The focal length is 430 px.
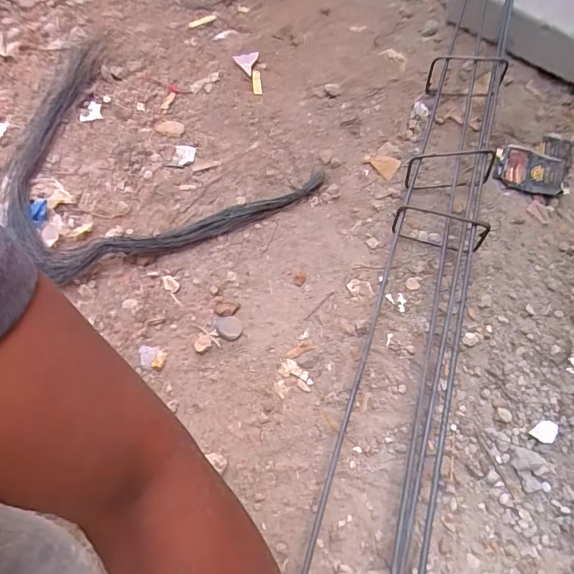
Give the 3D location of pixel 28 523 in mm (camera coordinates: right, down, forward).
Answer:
(-253, 231, 420)

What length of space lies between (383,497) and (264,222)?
0.381 m

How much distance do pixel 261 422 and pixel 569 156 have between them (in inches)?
23.70

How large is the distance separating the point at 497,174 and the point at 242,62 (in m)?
0.450

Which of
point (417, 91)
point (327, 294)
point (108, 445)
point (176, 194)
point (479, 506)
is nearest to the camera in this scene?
point (108, 445)

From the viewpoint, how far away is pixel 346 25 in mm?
759

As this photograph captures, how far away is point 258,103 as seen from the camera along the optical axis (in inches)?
27.62

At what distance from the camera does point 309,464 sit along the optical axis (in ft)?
1.587

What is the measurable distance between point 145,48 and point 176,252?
1.391 feet

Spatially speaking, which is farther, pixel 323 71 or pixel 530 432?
pixel 323 71

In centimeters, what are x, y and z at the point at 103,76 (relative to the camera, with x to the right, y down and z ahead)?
(-31.2, -35.9, 73.0)

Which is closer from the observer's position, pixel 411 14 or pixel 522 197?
pixel 522 197

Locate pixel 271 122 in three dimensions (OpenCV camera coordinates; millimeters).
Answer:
(-25, -263, 685)

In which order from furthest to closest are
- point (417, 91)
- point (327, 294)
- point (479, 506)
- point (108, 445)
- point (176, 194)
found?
point (417, 91) > point (176, 194) > point (327, 294) > point (479, 506) > point (108, 445)

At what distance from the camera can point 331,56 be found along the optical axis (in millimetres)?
723

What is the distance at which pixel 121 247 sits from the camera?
575 mm

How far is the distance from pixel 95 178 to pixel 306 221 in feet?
1.069

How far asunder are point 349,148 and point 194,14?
0.393 m

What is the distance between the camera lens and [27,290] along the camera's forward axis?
0.539 feet

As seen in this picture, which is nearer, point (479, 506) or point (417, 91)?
point (479, 506)

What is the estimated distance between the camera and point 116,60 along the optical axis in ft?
2.490

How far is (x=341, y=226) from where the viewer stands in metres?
0.621

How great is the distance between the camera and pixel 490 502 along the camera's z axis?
47.2cm
